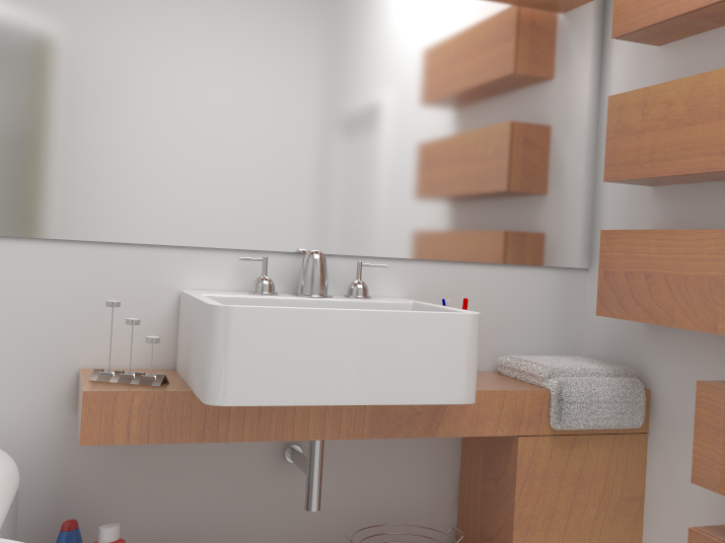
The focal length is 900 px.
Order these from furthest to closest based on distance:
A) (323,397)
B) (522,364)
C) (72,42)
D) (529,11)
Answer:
(529,11)
(522,364)
(72,42)
(323,397)

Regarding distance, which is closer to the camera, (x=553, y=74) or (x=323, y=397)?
(x=323, y=397)

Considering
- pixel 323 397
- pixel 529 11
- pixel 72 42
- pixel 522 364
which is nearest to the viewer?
pixel 323 397

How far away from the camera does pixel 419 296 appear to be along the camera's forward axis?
2.69m

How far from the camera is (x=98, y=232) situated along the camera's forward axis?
2387 mm

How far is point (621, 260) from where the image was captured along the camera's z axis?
95.4 inches

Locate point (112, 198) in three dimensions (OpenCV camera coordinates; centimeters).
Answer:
(-66, -19, 239)

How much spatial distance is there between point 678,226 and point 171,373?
56.3 inches

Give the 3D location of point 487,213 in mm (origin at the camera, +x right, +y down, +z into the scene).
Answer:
(383, -179, 2739)

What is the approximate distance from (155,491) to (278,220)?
2.64 ft

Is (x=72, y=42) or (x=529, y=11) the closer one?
(x=72, y=42)

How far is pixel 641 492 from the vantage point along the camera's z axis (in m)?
2.54

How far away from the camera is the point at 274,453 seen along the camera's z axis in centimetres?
257

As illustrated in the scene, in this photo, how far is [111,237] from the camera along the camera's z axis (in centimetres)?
240

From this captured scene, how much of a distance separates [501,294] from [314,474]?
83 centimetres

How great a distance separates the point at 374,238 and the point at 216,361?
31.6 inches

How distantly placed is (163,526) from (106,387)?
56 centimetres

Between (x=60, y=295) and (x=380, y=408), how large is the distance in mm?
880

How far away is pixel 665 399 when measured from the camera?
8.11ft

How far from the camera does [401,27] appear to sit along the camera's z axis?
2.63m

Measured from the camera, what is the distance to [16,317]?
2.34 meters

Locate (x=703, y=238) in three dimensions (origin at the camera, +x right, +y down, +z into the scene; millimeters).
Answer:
(814, -78, 2109)

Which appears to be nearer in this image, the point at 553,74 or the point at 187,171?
the point at 187,171
